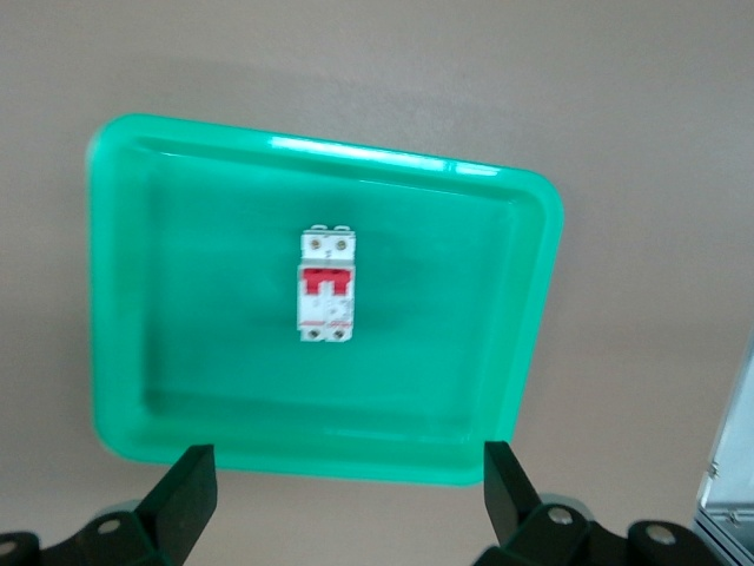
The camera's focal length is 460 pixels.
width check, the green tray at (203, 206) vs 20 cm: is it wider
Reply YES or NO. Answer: YES
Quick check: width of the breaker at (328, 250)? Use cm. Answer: 3.5 cm
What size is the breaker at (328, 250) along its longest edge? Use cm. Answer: 7.8 cm
